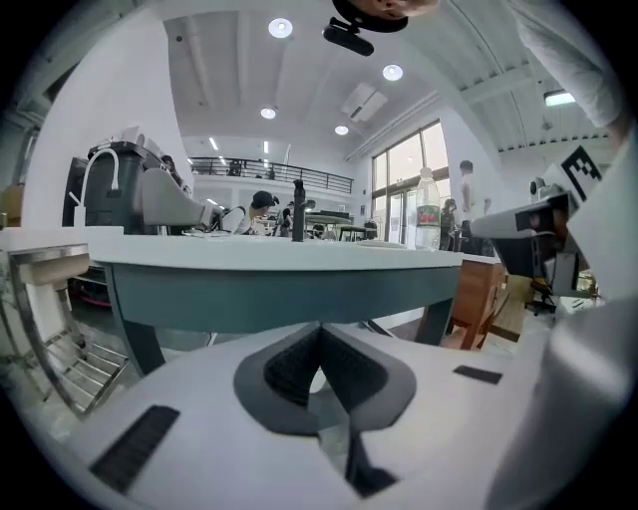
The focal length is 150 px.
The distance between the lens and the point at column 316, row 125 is 505 cm.
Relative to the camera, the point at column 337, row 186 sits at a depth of 670 cm.
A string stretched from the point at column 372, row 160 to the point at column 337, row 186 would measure 195 cm.
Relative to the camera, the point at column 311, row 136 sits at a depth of 551 cm.
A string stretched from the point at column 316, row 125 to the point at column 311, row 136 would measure 57 cm.
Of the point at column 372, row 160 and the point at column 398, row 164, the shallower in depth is the point at column 398, row 164.
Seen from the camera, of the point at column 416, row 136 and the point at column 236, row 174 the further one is the point at column 236, row 174.
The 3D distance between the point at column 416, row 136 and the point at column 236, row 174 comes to 677 cm.
